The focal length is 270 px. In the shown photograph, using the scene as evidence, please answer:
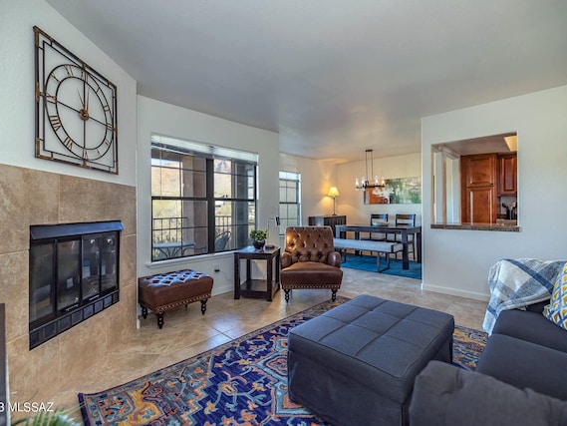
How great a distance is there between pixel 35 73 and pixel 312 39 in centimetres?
190

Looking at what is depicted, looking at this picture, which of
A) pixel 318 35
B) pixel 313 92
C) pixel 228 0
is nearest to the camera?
pixel 228 0

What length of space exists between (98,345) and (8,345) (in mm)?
800

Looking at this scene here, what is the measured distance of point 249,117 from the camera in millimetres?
3985

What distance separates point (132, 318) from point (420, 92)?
396cm

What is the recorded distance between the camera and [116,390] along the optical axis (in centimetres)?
183

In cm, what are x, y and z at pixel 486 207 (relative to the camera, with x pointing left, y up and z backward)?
(-407, 12, -539)

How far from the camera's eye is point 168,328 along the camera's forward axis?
2.81m

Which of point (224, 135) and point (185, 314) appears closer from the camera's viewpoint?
point (185, 314)

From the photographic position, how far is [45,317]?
1.78m

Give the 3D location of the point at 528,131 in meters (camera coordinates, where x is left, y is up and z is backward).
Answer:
(-2.92, 0.97, -3.20)

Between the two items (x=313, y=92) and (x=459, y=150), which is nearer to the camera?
(x=313, y=92)

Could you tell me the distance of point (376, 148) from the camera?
6.00 m

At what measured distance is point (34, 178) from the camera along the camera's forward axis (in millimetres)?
1706

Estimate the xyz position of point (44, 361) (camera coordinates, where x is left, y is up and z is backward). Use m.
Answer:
(1.52, -0.94, -1.74)

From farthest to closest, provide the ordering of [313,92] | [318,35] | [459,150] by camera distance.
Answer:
[459,150]
[313,92]
[318,35]

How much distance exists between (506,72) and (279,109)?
8.12 ft

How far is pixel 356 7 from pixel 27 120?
221 cm

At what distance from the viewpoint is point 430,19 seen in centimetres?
191

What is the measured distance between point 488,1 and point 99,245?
11.0 feet

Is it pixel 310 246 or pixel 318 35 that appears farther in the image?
pixel 310 246

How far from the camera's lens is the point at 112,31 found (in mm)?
2095

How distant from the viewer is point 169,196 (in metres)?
3.60
